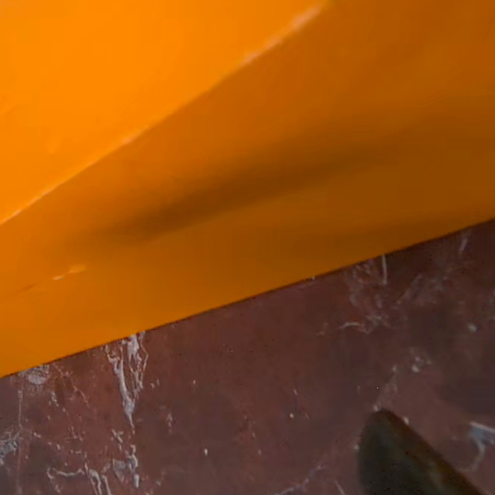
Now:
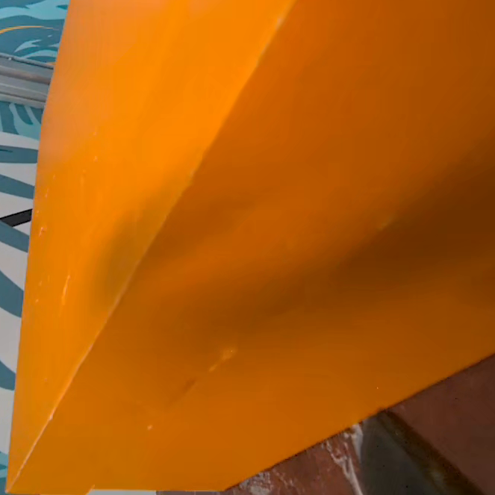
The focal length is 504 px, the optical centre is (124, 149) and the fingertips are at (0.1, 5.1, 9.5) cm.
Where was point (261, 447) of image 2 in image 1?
[51, 345]
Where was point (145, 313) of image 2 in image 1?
[28, 226]
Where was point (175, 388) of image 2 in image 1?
[15, 289]
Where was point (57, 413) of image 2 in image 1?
out of view
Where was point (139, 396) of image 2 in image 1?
out of view
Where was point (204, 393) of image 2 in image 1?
[34, 297]
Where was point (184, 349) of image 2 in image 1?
[42, 259]
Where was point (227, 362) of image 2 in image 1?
[72, 275]
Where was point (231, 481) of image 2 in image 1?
[12, 369]
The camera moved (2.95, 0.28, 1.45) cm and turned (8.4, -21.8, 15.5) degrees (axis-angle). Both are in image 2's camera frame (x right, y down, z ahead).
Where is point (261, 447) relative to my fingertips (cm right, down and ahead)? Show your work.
In image 1: (51, 345)
Lens distortion: small, but non-square pixels can throw off triangulation
Depth: about 20.7 cm
Right of the camera: about 5.7 cm
Down from the camera: about 11.4 cm
From the fingertips = (right, down, depth) - fingertips = (5.7, 11.4, 20.7) - (0.1, 5.1, 9.5) = (5.6, 6.3, 11.2) cm
If I closed now, would that point be between the fingertips? no
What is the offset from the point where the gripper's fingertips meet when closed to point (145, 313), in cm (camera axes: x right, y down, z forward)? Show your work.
In image 1: (28, 226)
Lens distortion: small
Without the rotation = (28, 226) rotated by (-8.4, 21.8, -15.5) degrees = (256, 302)
Shift in x = 256 - 145 = 111 px
Pixels from centre = 256 - 124 = 132 px
Depth = (focal length * move right - pixels from centre * move ahead) / shift = (504 * 2.95 - 132 * 1.45) / 111 = (1486.8 - 191.4) / 111 = 1295.4 / 111 = 11.7 cm
Right of the camera: about 0.5 cm
Down from the camera: about 3.6 cm
From the fingertips = (right, down, depth) - fingertips = (0.5, 3.6, 11.7) - (0.1, 5.1, 9.5) = (0.4, -1.5, 2.2) cm
If I closed now, would that point be between the fingertips? no
